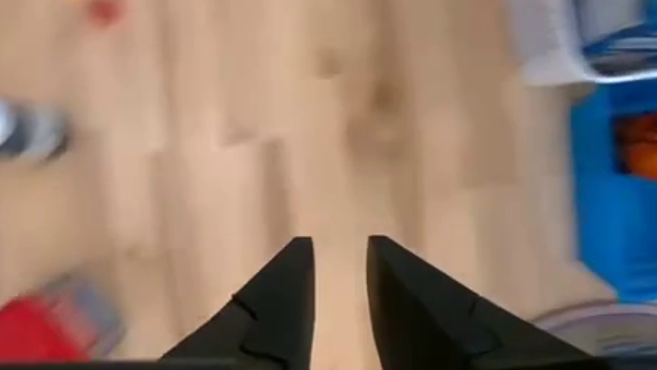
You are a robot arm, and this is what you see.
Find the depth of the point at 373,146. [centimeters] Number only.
37.3
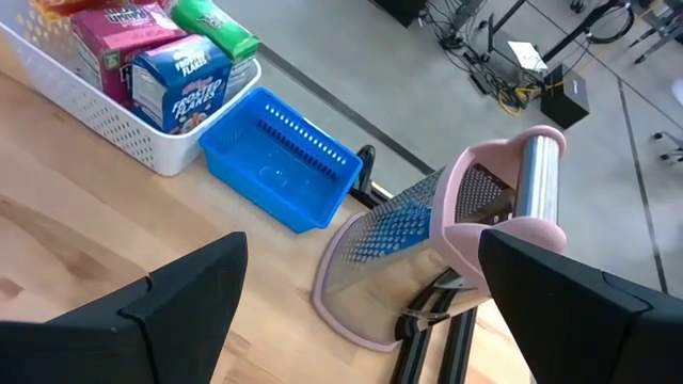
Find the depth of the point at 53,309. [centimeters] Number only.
27.1
